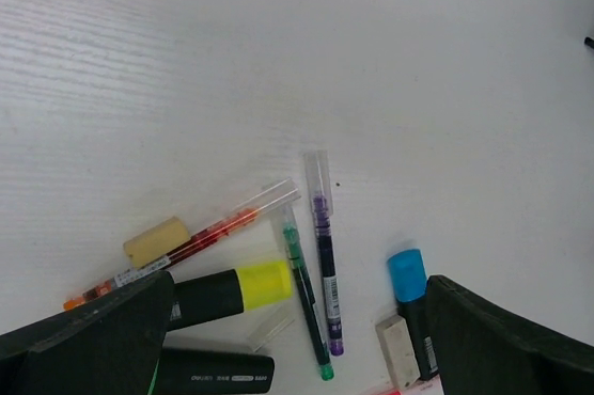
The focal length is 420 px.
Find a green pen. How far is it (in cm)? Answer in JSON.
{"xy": [288, 226], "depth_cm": 26.3}
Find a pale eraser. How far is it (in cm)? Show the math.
Pixel: (393, 331)
Endpoints: (383, 356), (412, 348)
Span in the image = sqrt((412 - 383)**2 + (356 - 348)**2) = 30 px
True span ~ 2.3 cm
Depth = focal length * true span / span in the image = 420 * 2.3 / 30 = 32.2 cm
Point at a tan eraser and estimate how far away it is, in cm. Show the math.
Pixel: (165, 237)
Endpoints: (129, 257), (184, 226)
Span in the image = sqrt((184 - 129)**2 + (257 - 226)**2) = 63 px
True span ~ 3.1 cm
Depth = focal length * true span / span in the image = 420 * 3.1 / 63 = 20.7 cm
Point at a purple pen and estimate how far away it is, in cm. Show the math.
Pixel: (317, 158)
Endpoints: (315, 152), (339, 354)
Span in the image = sqrt((339 - 315)**2 + (354 - 152)**2) = 203 px
True span ~ 13.8 cm
Depth = focal length * true span / span in the image = 420 * 13.8 / 203 = 28.6 cm
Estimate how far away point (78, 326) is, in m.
0.094
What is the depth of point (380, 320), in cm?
30.9
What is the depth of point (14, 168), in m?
0.202
